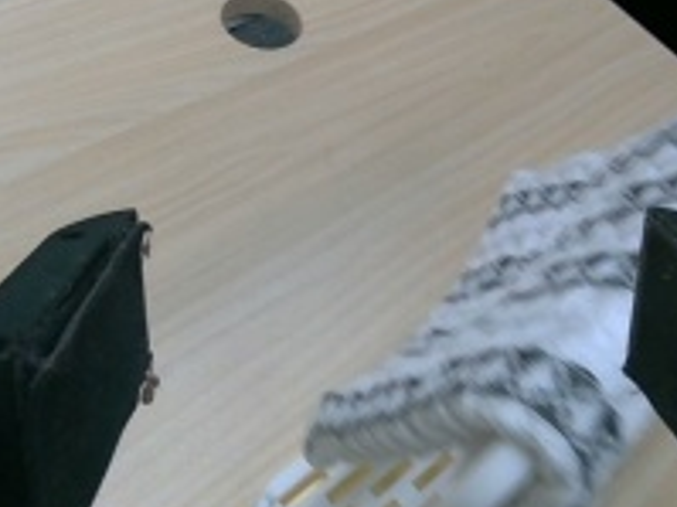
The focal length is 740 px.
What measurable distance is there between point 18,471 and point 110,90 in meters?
0.342

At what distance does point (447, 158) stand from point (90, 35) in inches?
8.19

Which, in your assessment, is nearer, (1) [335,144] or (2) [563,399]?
(2) [563,399]

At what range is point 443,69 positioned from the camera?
44.5 centimetres

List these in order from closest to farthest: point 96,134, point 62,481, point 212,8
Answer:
1. point 62,481
2. point 96,134
3. point 212,8

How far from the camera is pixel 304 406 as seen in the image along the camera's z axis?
318 mm

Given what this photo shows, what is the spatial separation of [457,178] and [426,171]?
1.8 cm

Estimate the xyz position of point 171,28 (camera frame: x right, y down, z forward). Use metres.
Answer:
(-0.095, -0.128, 0.411)

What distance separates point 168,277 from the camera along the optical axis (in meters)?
0.333

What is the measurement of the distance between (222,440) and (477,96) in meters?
0.255

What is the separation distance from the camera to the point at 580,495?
0.124 m

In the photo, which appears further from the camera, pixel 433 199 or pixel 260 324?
pixel 433 199

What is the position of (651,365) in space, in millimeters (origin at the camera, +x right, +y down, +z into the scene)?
(39, 14, 94)

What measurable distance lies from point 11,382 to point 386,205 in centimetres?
32.7

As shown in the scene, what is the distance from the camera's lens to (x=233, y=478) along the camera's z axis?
0.977 feet

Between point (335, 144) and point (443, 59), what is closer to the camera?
point (335, 144)

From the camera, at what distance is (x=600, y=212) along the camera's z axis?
179 mm

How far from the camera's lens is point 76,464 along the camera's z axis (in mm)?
75

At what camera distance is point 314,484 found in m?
0.293

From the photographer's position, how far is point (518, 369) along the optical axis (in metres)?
0.132

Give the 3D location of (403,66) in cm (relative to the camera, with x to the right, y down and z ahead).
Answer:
(3.9, -11.3, 43.9)

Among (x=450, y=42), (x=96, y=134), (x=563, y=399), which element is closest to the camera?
(x=563, y=399)

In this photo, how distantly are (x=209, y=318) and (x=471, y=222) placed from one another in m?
0.149
